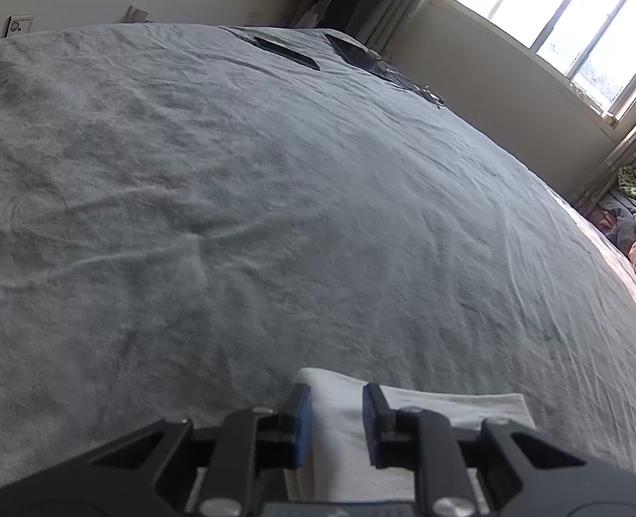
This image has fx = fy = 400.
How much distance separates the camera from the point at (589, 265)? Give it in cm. Approx. 77.4 centimeters.
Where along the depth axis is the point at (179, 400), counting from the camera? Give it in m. Approx. 0.173 meters.
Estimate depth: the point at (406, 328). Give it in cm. Approx. 28.7 centimeters.
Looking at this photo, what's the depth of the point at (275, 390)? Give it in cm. Approx. 19.8 centimeters.
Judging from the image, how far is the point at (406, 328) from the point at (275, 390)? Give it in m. Approx. 0.125 meters.
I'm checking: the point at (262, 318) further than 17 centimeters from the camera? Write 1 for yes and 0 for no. 1
